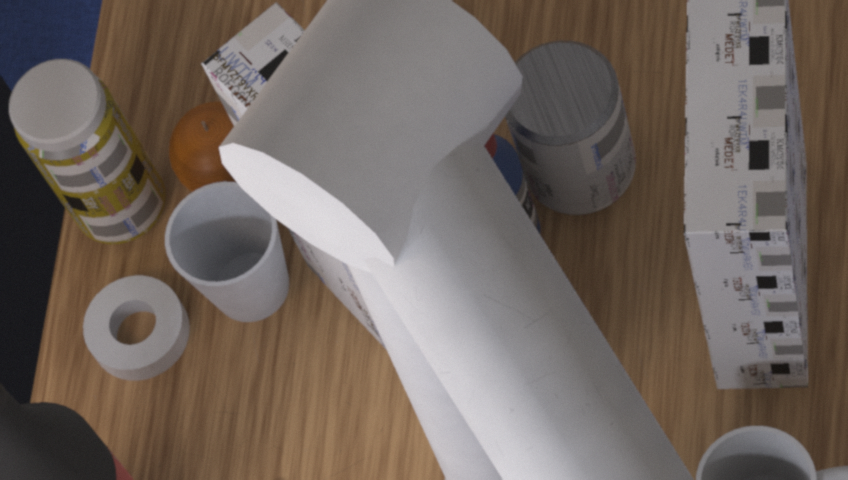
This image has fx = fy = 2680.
estimated depth of the jar at pixel 87,151: 1.69 m
closest to lens, the cup at pixel 227,249 or the box at pixel 747,191: The box
the can at pixel 571,128 z-depth: 1.66 m
